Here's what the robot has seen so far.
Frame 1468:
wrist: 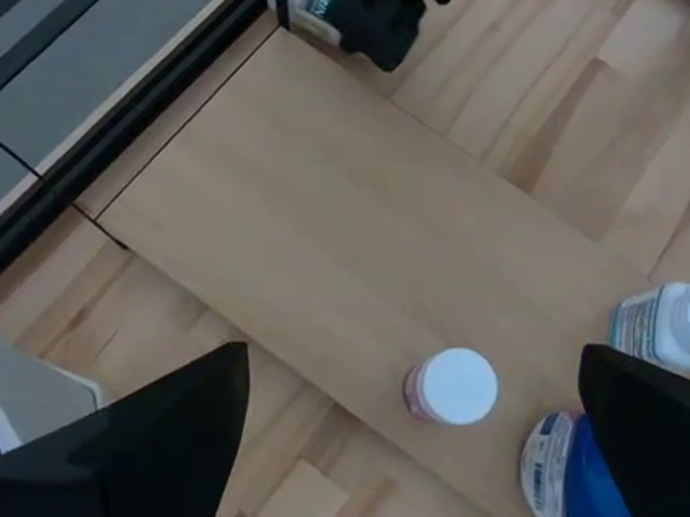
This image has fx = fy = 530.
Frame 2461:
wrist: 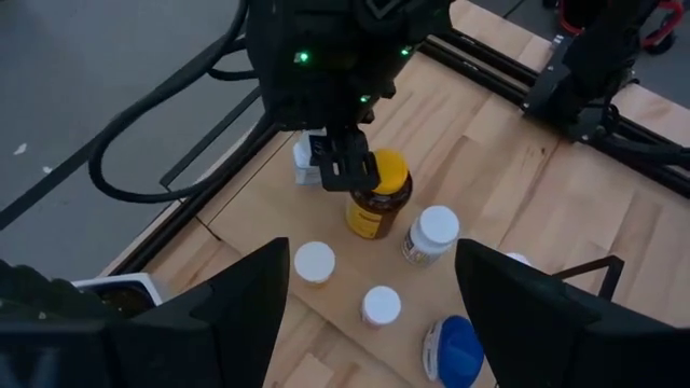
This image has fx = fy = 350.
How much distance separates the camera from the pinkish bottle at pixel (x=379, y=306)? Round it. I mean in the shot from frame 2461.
The camera is separated from the pinkish bottle at pixel (x=379, y=306) by 36 cm.

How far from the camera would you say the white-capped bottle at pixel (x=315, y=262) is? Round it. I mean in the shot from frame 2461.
The estimated depth of the white-capped bottle at pixel (x=315, y=262) from the camera is 38 cm.

